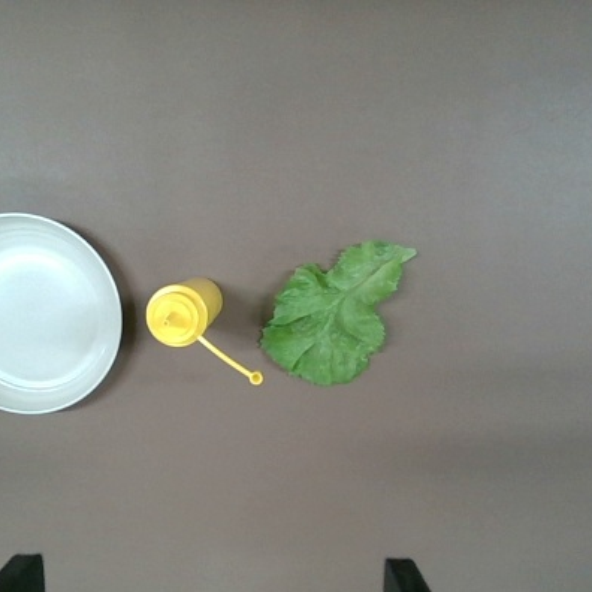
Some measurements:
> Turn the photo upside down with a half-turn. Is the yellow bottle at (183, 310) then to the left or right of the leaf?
Right
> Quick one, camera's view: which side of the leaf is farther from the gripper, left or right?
Right
